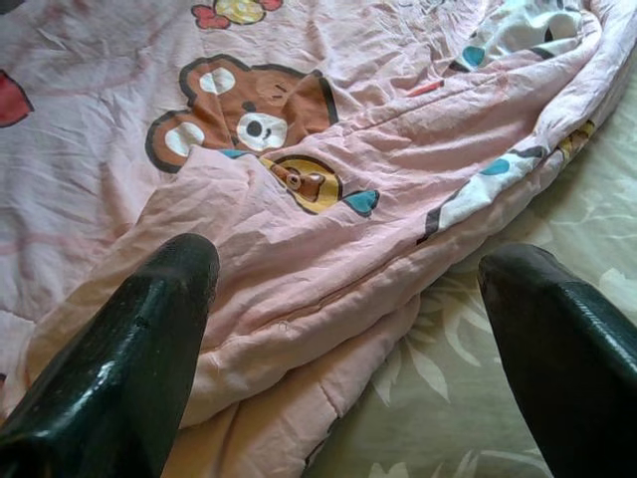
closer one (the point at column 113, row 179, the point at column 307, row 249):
point at column 307, row 249
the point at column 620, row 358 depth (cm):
5.8
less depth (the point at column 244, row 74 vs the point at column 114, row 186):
point at column 114, row 186
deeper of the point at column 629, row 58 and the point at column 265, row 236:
point at column 629, row 58
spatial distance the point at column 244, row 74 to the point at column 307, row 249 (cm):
28.1
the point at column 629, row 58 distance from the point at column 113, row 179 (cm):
57.2
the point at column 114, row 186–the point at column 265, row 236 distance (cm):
19.2
